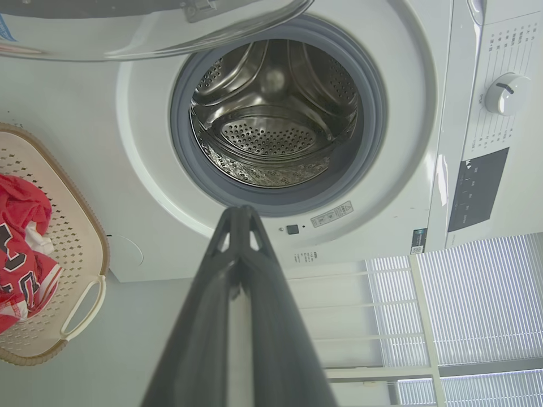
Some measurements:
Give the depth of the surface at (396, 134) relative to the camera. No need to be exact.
446 millimetres.
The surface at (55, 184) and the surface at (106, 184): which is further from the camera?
Farther: the surface at (106, 184)
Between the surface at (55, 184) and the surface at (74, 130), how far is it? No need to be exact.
My estimate is 95 millimetres.
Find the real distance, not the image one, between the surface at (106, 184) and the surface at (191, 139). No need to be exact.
~188 millimetres
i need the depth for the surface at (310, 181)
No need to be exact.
It's about 546 millimetres away.
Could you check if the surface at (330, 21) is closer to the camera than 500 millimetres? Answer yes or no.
yes
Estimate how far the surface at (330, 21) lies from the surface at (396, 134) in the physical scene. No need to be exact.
Somewhere around 197 millimetres.
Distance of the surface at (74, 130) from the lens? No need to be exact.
About 434 millimetres from the camera.
